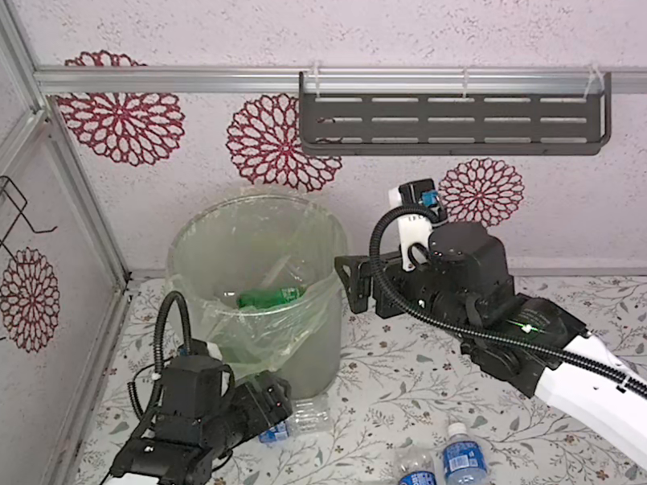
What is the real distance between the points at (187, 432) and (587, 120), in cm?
76.6
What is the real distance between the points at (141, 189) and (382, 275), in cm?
68.8
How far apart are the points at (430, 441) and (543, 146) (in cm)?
50.9
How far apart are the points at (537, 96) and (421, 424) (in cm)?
56.6
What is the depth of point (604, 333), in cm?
114.5
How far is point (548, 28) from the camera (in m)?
0.903
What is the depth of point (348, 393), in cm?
105.5
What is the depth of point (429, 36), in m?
0.913
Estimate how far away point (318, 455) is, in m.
0.977
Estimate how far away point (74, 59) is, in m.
0.933
